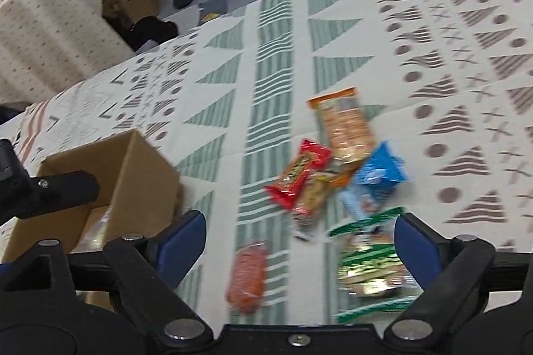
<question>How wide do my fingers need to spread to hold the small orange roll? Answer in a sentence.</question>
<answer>The small orange roll measures 2.9 centimetres across.</answer>
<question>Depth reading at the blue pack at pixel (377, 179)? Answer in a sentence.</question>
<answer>In this image, the depth of the blue pack at pixel (377, 179) is roughly 28.7 centimetres.</answer>
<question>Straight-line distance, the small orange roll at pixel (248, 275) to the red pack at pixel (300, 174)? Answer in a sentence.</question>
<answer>The real-world distance between the small orange roll and the red pack at pixel (300, 174) is approximately 10.0 centimetres.</answer>
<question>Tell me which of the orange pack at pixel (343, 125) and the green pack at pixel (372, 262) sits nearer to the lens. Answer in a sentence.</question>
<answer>Of the orange pack at pixel (343, 125) and the green pack at pixel (372, 262), the one in front from the camera's view is the green pack.</answer>
